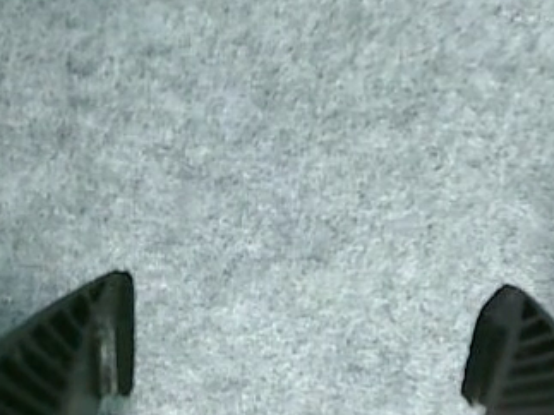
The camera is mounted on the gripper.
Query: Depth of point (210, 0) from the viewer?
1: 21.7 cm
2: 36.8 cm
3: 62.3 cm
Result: 1
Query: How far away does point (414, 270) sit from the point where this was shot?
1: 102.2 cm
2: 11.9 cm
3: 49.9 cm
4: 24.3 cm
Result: 4
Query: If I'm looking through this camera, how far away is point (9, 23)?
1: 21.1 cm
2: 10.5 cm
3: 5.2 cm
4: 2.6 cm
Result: 1
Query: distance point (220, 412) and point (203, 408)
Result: 0.5 cm
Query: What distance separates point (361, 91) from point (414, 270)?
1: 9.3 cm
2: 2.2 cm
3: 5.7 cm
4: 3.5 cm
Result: 3
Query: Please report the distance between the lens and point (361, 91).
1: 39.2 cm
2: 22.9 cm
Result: 2
